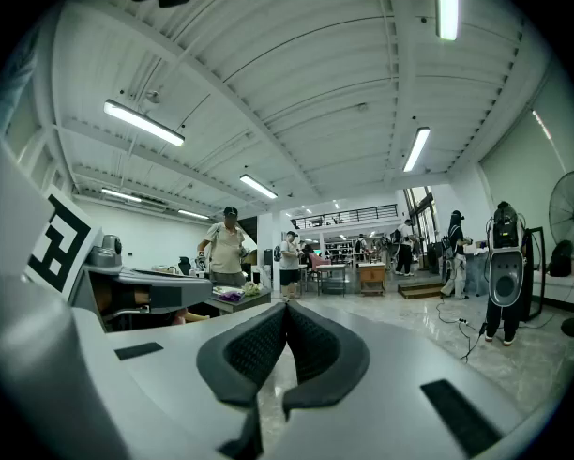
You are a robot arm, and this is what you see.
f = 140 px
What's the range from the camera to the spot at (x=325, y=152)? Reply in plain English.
2.29m from the camera.
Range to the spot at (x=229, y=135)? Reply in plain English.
It's 1.80m away.
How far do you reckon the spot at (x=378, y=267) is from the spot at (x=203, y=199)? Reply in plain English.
Roughly 5.09m.
